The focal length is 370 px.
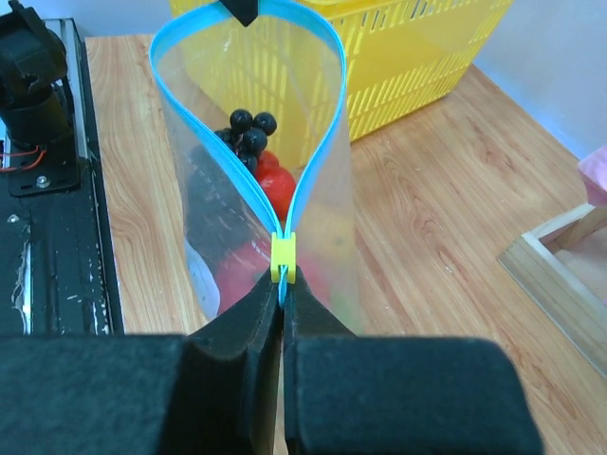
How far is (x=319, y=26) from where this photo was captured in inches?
9.16

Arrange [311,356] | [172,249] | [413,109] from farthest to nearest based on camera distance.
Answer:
[413,109] > [172,249] > [311,356]

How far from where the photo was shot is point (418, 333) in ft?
1.243

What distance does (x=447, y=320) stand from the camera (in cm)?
39.1

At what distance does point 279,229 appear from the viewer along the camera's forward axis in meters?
0.130

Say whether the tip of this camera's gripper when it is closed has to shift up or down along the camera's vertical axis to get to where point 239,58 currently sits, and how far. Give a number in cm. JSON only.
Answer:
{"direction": "up", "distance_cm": 14.4}

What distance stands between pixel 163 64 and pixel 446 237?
0.373m

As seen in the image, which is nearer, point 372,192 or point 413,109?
point 372,192

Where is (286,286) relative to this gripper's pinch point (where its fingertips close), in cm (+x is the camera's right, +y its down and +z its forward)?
(0.2, 0.0, -3.3)

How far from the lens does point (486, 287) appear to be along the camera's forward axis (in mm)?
424

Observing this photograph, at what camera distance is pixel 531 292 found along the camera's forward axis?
41.9cm

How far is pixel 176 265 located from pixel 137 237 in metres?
0.057

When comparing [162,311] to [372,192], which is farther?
[372,192]

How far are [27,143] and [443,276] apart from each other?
514mm

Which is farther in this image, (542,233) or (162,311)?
(542,233)

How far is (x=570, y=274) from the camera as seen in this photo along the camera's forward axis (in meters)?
0.383

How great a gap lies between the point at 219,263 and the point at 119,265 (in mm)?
241

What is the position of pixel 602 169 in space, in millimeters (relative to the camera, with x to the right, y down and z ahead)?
(227, -42, 275)

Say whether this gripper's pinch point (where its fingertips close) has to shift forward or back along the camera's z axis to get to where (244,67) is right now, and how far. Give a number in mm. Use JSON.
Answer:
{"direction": "forward", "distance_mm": 131}

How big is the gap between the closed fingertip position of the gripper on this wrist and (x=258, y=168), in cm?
13.5

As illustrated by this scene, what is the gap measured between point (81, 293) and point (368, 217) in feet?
1.070

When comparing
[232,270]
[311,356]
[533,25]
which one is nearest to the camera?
[311,356]

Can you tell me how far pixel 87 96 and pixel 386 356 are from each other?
62.2 cm

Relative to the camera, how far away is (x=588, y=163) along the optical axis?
0.947ft

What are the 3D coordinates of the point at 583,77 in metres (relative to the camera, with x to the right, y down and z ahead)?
(0.453, -0.237, 0.584)

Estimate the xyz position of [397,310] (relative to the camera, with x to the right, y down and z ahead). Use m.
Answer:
(0.103, 0.090, 0.391)

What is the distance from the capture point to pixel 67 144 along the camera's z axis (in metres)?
0.454
